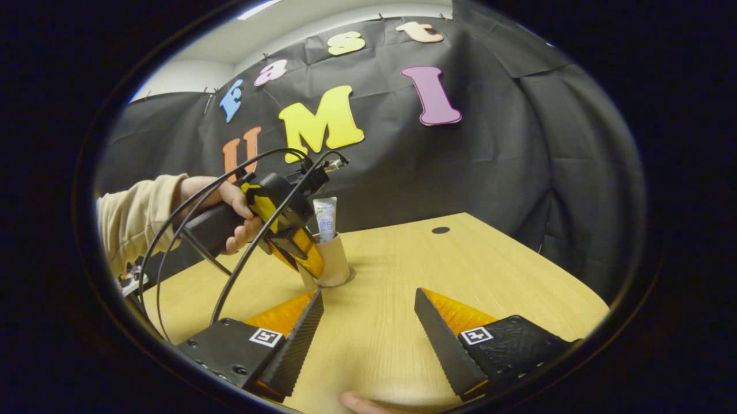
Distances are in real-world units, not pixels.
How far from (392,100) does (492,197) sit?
0.525 metres

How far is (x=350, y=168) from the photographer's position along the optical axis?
0.635 meters

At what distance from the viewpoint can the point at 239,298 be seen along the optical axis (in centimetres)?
28.9

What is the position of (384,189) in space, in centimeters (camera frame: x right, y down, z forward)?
(5.0, -8.9, 63.0)

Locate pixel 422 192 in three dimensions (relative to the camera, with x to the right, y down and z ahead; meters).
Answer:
(0.177, -0.077, 0.609)

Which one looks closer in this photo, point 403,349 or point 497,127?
point 403,349

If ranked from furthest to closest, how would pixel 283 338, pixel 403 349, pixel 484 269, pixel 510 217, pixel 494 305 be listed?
pixel 510 217, pixel 484 269, pixel 494 305, pixel 403 349, pixel 283 338

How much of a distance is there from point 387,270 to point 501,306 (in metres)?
0.232

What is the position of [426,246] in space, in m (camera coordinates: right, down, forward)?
(0.135, 0.094, 0.420)

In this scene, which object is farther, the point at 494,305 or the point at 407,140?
the point at 407,140

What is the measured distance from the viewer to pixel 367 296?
278 millimetres

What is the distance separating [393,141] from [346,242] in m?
0.406

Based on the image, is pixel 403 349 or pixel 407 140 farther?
pixel 407 140

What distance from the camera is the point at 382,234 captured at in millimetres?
569

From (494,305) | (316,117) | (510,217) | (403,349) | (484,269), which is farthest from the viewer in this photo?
(316,117)

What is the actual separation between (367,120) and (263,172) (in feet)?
1.699

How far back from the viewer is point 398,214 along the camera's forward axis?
64.3cm

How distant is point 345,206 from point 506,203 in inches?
23.39

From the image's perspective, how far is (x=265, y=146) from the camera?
71.2 centimetres

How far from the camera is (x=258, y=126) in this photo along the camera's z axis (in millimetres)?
708

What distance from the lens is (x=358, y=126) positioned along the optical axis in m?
0.605

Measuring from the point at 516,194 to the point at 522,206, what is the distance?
58mm

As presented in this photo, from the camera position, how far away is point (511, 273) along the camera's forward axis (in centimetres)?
22.7
